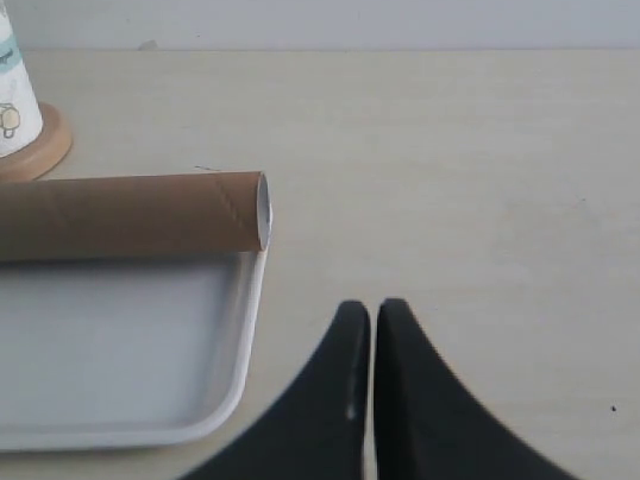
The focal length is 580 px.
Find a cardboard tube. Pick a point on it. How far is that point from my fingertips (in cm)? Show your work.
Where the fingertips would meet: at (376, 342), depth ≈ 12.0 cm
Cardboard tube: at (173, 215), depth ≈ 34.4 cm
Forward = object depth − fingertip depth = 34.4 − 12.0 = 22.4 cm
Right of the fingertips ≈ -12.0 cm
Down from the fingertips ≈ -1.5 cm
Straight-line distance = √(forward² + right² + down²) = √(22.4² + (-12.0)² + (-1.5)²) = 25.5 cm
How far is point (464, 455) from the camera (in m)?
0.067
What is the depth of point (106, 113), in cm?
54.1
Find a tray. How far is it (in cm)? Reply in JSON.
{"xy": [125, 353], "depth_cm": 32.6}
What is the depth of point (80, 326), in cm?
34.1
